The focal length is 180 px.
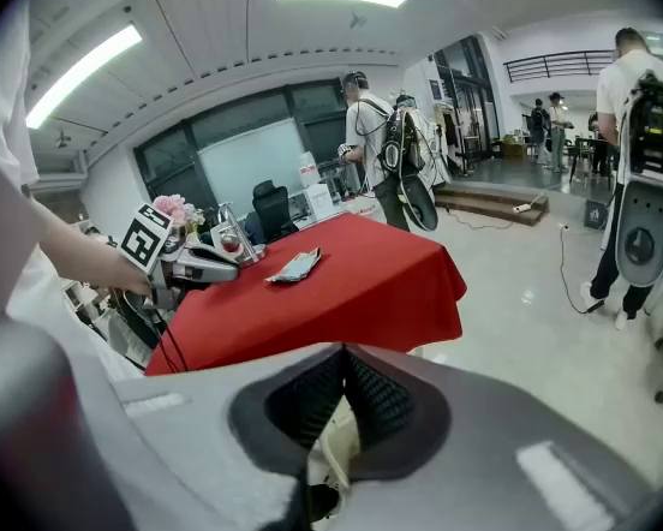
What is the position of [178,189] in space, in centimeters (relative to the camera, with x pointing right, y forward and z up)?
(-238.2, 223.2, 114.2)

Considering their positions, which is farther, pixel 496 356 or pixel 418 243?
pixel 496 356

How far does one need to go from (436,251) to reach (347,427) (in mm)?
569

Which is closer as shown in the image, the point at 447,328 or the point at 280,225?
the point at 447,328

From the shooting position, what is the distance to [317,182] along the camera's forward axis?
2457mm

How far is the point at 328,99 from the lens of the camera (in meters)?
2.48

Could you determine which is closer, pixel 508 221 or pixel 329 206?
pixel 508 221

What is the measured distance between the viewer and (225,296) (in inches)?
20.50

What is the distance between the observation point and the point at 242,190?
259.8 centimetres

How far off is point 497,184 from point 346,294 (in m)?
3.39

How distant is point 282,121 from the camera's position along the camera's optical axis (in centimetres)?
243.3

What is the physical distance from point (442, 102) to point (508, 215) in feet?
9.39

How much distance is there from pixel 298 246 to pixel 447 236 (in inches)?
72.93

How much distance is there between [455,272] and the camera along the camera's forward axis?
40.4 cm

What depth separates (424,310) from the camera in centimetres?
40.9

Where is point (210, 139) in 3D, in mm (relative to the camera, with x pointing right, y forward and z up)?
(-1889, 2179, 1897)

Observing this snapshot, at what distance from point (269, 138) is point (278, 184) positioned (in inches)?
29.97

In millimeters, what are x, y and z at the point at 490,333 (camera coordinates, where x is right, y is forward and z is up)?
(912, 806, -407)

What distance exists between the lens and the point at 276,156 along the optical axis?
2602mm

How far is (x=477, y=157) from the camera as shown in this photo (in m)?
3.30

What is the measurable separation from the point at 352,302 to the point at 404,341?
0.22 metres

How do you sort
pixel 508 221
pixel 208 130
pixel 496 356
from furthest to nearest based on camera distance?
pixel 208 130 → pixel 508 221 → pixel 496 356

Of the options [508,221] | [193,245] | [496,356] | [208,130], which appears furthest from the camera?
[208,130]
